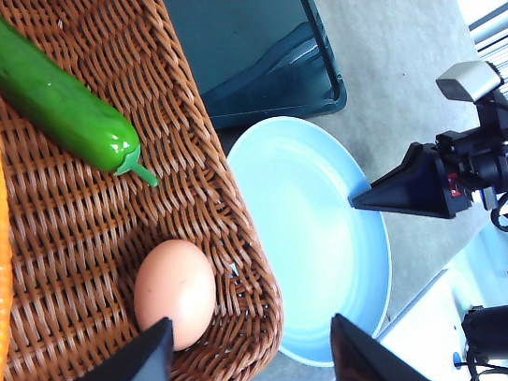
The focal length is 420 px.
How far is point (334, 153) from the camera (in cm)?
40.1
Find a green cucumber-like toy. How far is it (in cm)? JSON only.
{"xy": [50, 89], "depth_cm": 21.3}
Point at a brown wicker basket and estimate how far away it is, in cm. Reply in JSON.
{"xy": [228, 215], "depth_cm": 24.6}
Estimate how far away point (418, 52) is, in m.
0.665
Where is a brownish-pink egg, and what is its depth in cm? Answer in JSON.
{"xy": [173, 291], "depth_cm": 21.8}
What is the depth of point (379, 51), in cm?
56.8
